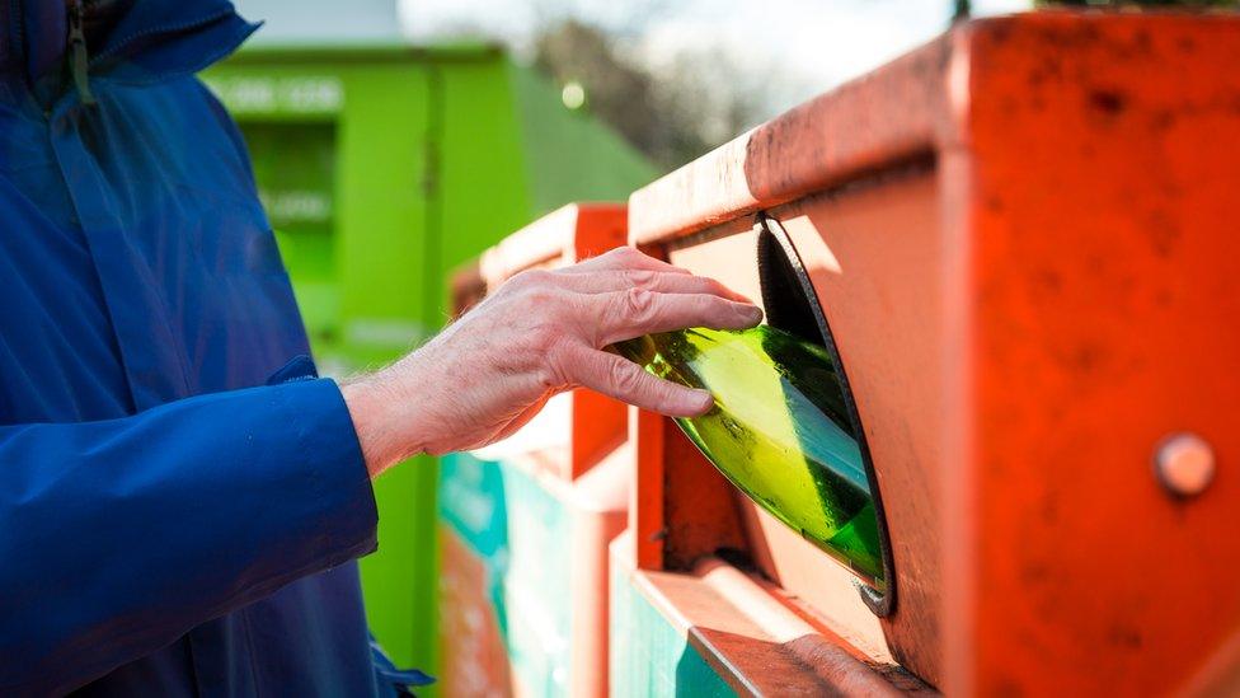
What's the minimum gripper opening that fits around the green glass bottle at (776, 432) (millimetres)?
82 millimetres

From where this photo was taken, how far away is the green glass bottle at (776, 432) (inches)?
37.0 inches

